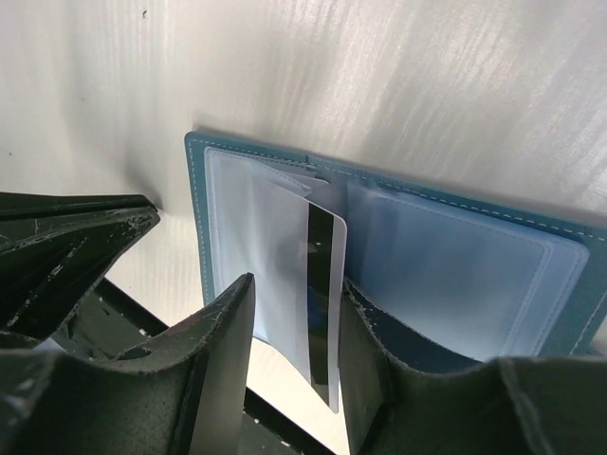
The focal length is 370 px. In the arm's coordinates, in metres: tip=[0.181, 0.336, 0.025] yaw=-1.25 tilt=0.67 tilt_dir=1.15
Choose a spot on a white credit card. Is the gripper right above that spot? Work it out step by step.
White credit card: at (322, 285)
Going straight down, the gripper lands at: (294, 281)
Offset right in the image ≈ 0.015 m
Offset up in the image ≈ 0.005 m
Image right, in the arm's axes = (cos(yaw), sin(yaw)) = (cos(-1.25), sin(-1.25)) = (0.315, -0.949)
Image up, in the arm's axes = (-sin(yaw), cos(yaw)) = (0.949, 0.315)
Move = offset right × image right + offset up × image up = 0.015 × (0.315, -0.949) + 0.005 × (0.949, 0.315) = (0.009, -0.013) m
Goal = tip + move = (0.181, 0.336) + (0.009, -0.013) = (0.190, 0.323) m
Length of the move = √(0.009² + (-0.013)²) = 0.016 m
Lined up (within 0.02 m)? 0.016 < 0.02, so yes
